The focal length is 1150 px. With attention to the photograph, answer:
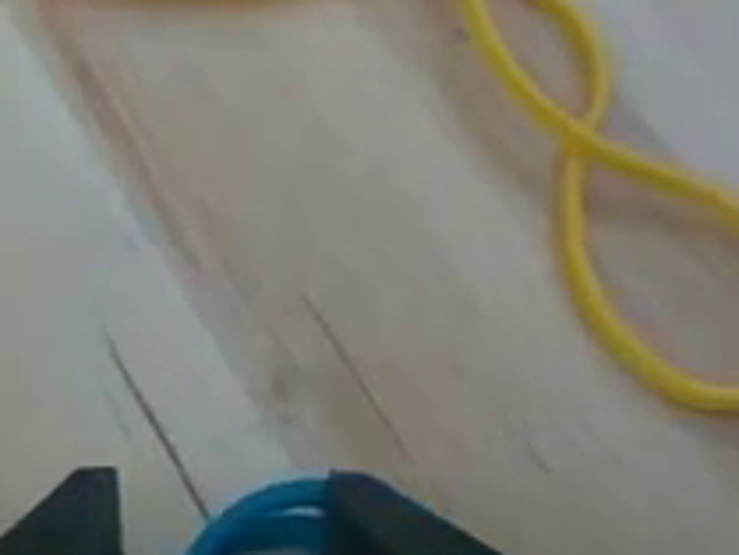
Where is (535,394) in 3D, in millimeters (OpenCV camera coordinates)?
(15, 11, 117)

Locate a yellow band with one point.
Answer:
(521, 83)

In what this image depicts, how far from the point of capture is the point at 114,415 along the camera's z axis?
0.104 metres

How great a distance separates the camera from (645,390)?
0.121 m

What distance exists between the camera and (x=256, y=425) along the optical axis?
10.7 cm

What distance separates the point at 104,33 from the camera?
0.424 ft

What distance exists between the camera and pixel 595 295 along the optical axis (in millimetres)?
125

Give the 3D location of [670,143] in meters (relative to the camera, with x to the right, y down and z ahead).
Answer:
(0.033, -0.015, 0.142)

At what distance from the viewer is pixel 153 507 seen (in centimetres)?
10.1

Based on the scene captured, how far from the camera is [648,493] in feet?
0.373

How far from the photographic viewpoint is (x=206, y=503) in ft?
0.333
